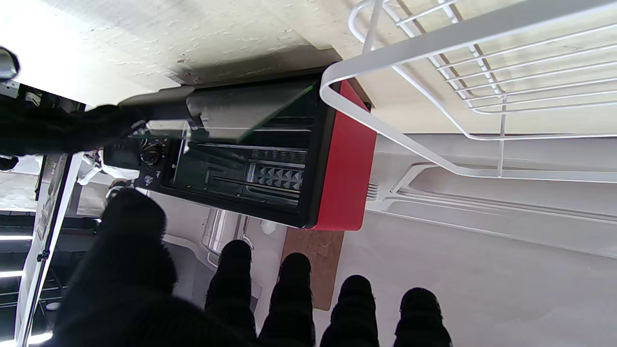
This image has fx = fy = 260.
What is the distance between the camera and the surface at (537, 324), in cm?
37.9 centimetres.
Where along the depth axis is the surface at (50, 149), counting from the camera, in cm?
19.8 centimetres.
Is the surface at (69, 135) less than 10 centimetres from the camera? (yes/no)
No.
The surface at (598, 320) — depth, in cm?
34.4 centimetres.
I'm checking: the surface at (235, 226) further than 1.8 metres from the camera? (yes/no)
No.
